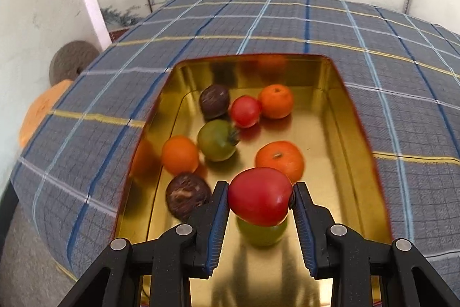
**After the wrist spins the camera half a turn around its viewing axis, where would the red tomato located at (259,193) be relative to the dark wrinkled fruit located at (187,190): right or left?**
left

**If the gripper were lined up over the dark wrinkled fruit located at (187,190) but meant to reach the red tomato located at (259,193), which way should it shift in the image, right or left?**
right

